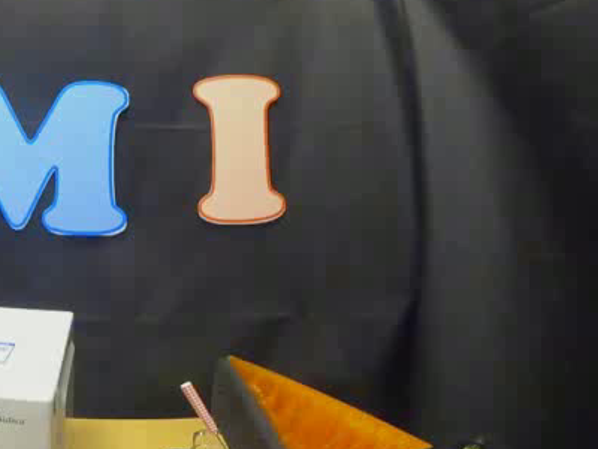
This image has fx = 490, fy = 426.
* **camera-to-pixel [17, 196] distance (centimetres):** 68.5
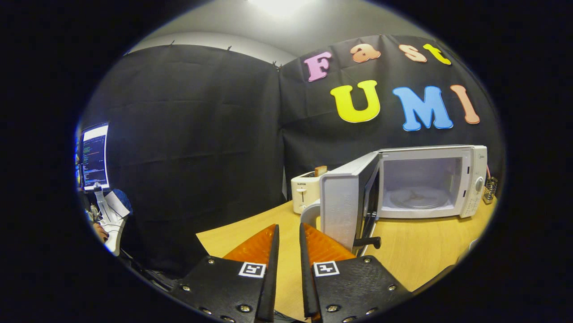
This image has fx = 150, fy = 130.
* **camera-to-pixel [375, 219] distance (centimetres):** 38.5
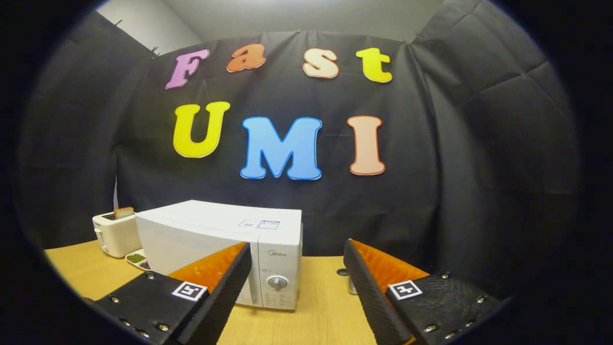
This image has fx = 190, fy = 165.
* **camera-to-pixel [348, 282] distance (centimetres):** 48.1
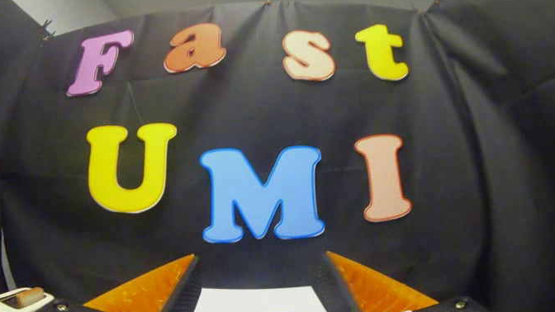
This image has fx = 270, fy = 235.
* **camera-to-pixel [397, 174] distance (centimetres):** 74.0
